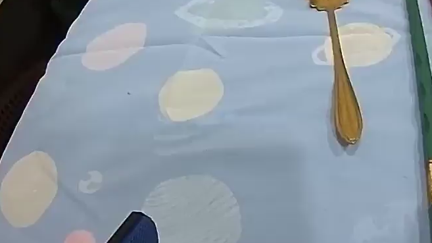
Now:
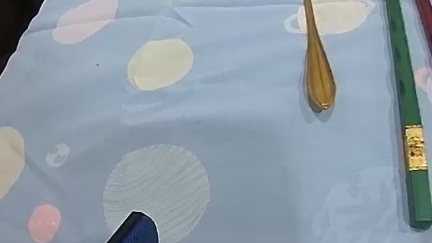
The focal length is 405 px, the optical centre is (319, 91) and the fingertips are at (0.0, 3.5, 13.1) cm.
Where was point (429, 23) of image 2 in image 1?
out of view
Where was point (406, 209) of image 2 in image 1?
[429, 241]
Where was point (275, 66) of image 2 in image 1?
[303, 99]
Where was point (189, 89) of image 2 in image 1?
[220, 121]
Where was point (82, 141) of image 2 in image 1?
[115, 169]
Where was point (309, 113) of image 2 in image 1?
[337, 147]
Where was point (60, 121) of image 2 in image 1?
[92, 148]
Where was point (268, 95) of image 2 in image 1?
[296, 127]
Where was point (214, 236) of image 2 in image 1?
out of view
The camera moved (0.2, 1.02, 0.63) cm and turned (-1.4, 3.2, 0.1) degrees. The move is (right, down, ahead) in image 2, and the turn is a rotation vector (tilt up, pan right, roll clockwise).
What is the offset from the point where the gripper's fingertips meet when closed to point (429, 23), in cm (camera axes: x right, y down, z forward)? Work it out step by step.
Match in image 1: out of view, so can't triangulate
Depth ≈ 18.8 cm
Right of the camera ≈ 5.3 cm
Down from the camera ≈ -3.3 cm
From the fingertips = (right, down, depth) - fingertips = (5.3, -3.3, 18.8) - (0.0, 3.5, 13.1) = (5.3, -6.8, 5.7) cm
Between the fingers? no
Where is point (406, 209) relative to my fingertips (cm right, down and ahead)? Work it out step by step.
Match in image 1: (429, 241)
Lens distortion: too large to triangulate
Depth ≈ 13.7 cm
Right of the camera ≈ 3.1 cm
Down from the camera ≈ 4.2 cm
From the fingertips = (right, down, depth) - fingertips = (3.1, 4.2, 13.7) - (0.0, 3.5, 13.1) = (3.1, 0.7, 0.6) cm
Between the fingers? maybe
